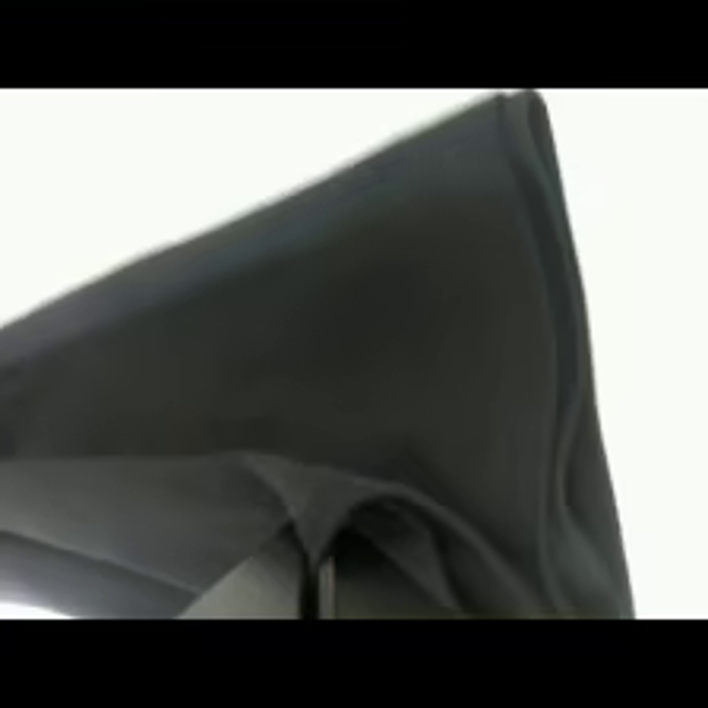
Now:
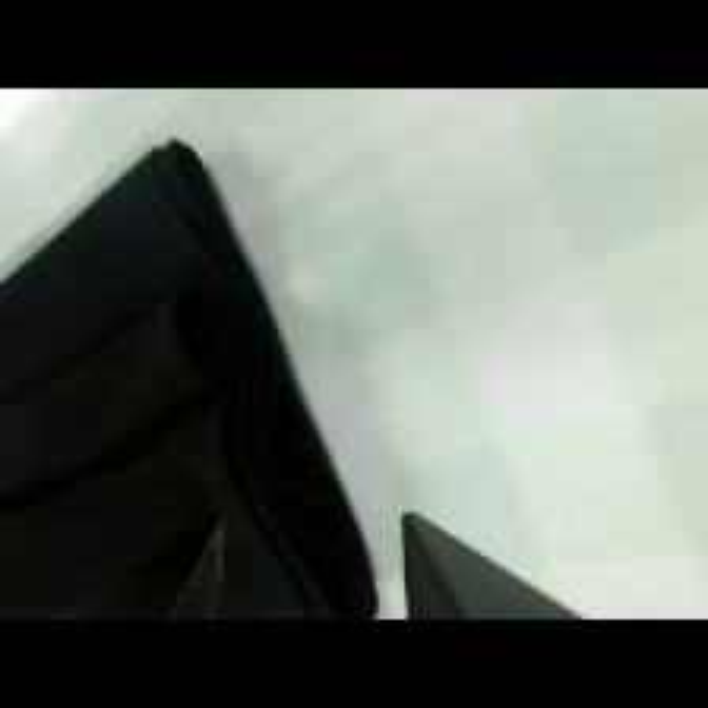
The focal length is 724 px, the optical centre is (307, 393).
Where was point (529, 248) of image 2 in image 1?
out of view
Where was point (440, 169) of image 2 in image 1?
out of view
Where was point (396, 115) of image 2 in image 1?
out of view
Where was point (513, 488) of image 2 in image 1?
out of view
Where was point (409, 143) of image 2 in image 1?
out of view
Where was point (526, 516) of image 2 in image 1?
out of view
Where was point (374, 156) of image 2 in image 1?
out of view
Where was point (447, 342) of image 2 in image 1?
out of view
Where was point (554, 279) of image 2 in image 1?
out of view
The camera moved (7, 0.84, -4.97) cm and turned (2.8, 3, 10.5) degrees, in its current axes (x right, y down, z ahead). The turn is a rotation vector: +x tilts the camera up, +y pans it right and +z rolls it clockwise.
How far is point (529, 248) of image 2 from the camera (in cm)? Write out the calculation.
In image 1: out of view, so can't triangulate
Depth by eye: about 19.8 cm
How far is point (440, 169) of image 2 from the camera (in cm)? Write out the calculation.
In image 1: out of view, so can't triangulate
Depth by eye: about 20.5 cm
